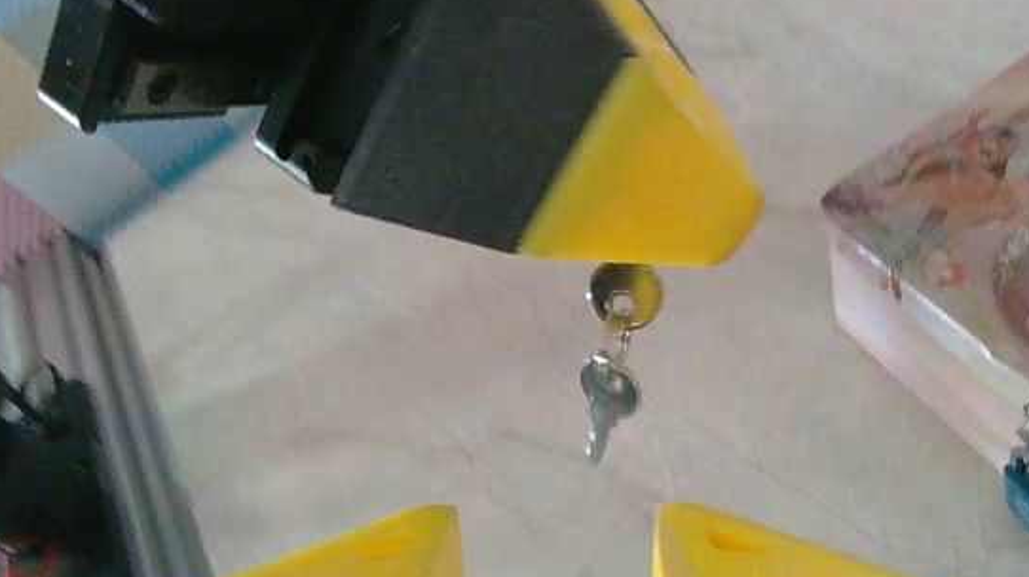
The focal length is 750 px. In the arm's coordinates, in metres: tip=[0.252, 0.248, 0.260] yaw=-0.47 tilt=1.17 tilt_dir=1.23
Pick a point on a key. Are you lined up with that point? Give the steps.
Key: pixel (619, 298)
Going straight down, the gripper lands: below the picture
Error right in the picture ≈ 0.008 m
Error up in the picture ≈ 0.050 m
Picture right, in the arm's axes = (cos(yaw), sin(yaw)) = (cos(-0.47), sin(-0.47)) = (0.892, -0.453)
Picture up, in the arm's axes = (-sin(yaw), cos(yaw)) = (0.453, 0.892)
Move = error right * picture right + error up * picture up = 0.008 * (0.892, -0.453) + 0.050 * (0.453, 0.892) = (0.030, 0.041) m
Target = tip + move = (0.252, 0.248) + (0.030, 0.041) = (0.282, 0.289) m
Length of the move = sqrt(0.030^2 + 0.041^2) = 0.051 m
Lined up (within 0.02 m)? 0.051 >= 0.02, so no
